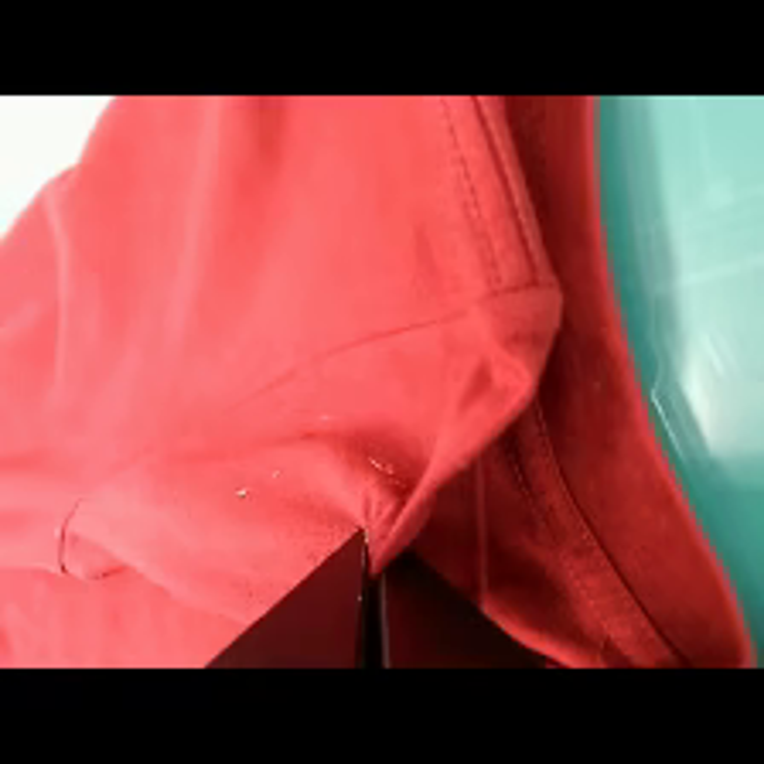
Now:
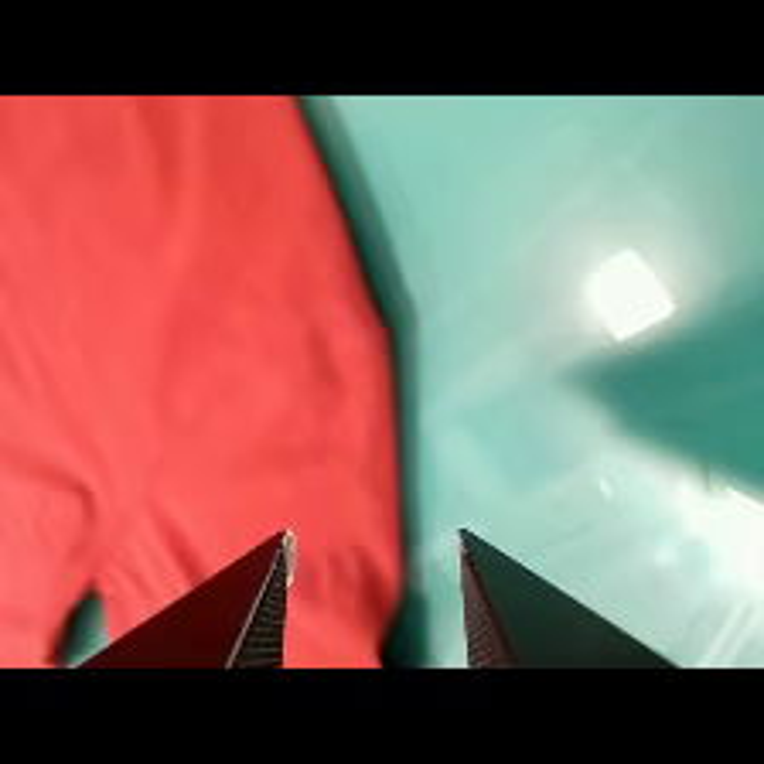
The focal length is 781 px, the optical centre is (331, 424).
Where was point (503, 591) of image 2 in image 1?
on the gripper
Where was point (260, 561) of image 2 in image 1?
on the gripper
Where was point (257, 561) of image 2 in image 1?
on the gripper
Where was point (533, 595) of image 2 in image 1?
on the gripper
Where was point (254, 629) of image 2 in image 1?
on the gripper
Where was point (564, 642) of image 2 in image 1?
on the gripper
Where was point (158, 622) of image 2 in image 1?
on the gripper
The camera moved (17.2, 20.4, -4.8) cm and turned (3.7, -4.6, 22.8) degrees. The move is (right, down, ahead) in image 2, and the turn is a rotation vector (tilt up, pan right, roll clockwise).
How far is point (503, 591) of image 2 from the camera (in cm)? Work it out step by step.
Match in image 1: it moves with the camera, so can't triangulate
Depth: about 13.2 cm
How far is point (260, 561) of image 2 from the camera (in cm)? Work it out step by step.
Match in image 1: it moves with the camera, so can't triangulate
Depth: about 14.9 cm
